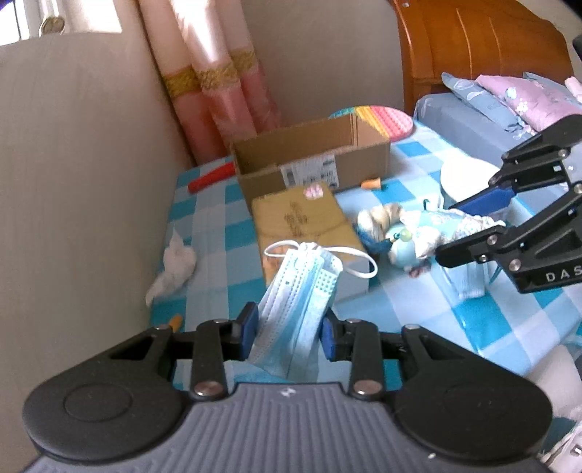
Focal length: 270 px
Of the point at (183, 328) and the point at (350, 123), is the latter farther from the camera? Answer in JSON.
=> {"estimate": true}
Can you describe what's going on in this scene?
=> A black gripper holds a light blue and white item with white loops above a bed or mat with a striped cover, where cardboard boxes and various small items are scattered. A second black robot gripper reaches in from the right, near some pale, crumpled items. Pink curtains and a wooden headboard are visible in the background.
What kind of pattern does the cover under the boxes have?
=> Blue and white stripes
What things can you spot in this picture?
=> I can see black robot grippers, cardboard boxes, a light blue and white item with loops, a crumpled white item, a red stick-like object, pink curtains, pillows and a wooden headboard.
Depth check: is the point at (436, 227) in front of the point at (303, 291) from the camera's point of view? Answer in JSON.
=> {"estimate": false}
